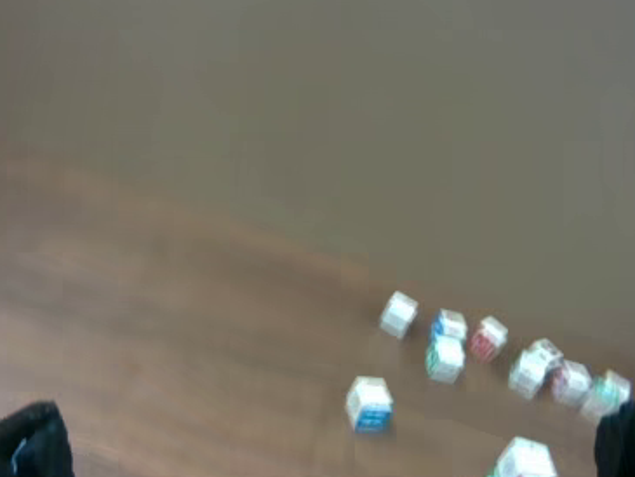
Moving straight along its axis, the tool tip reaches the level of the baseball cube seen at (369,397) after 331 millimetres.
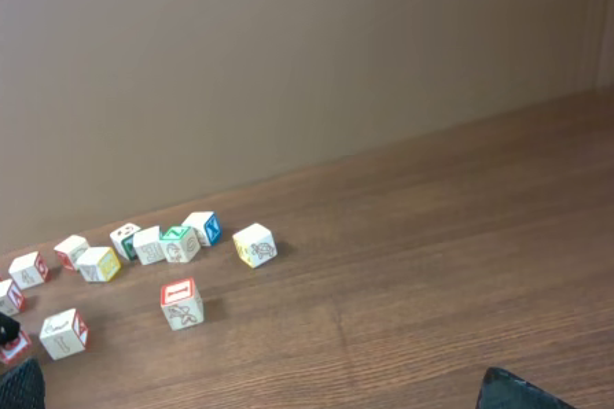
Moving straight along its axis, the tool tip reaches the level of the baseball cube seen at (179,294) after 259 millimetres.
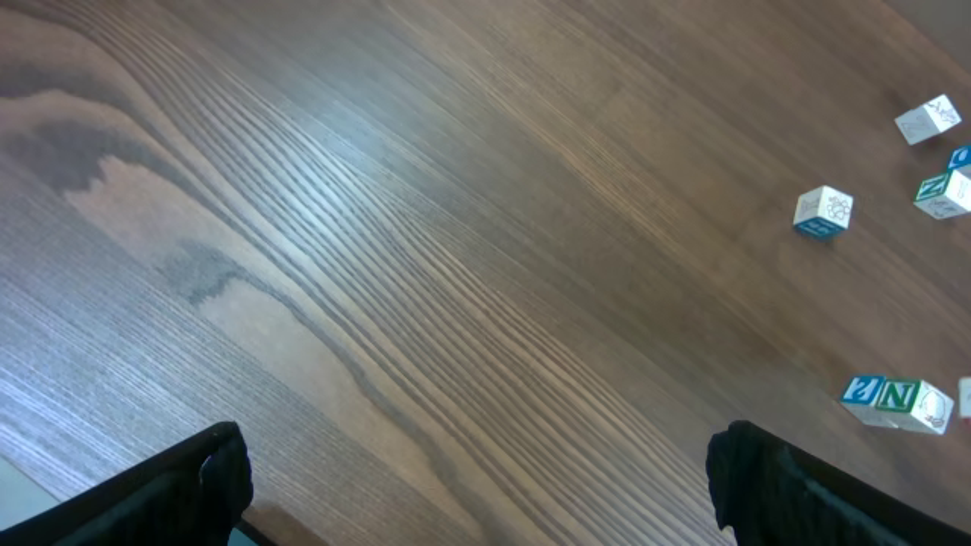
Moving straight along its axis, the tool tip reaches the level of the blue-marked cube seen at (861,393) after 250 millimetres.
